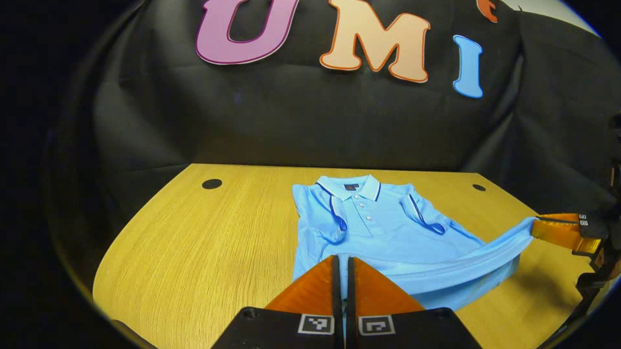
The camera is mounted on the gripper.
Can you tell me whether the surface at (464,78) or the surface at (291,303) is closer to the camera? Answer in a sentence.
Pretty sure it's the surface at (291,303).
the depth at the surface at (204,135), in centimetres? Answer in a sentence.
It's roughly 54.9 cm from the lens.
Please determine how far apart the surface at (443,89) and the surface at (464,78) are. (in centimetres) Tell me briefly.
Estimated: 12.2 cm.
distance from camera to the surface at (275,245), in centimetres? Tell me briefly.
About 30.8 cm.
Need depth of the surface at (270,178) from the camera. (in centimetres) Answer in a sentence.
It's roughly 53.5 cm from the lens.
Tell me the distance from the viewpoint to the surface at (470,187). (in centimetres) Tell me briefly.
50.1 cm, roughly.
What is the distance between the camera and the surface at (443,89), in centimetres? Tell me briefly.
Approximately 50.9 cm.
